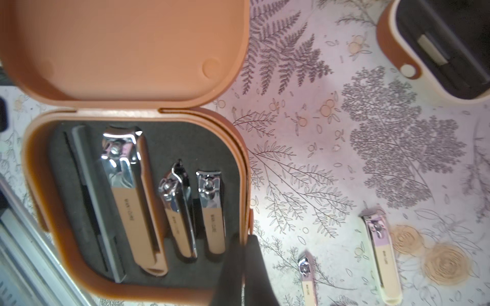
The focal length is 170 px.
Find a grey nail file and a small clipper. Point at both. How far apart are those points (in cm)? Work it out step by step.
Grey nail file: pixel (87, 162), depth ~ 8.7 cm
Small clipper: pixel (208, 179), depth ~ 8.9 cm
Offset in the image plane ~ 6.1 cm
Depth offset = 8.9 - 8.7 = 0.2 cm
Straight-line distance = sqrt(offset in the image plane**2 + depth offset**2) = sqrt(6.1**2 + 0.2**2) = 6.1 cm
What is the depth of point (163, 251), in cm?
10.4
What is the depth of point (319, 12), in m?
0.17
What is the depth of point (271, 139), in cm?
18.3
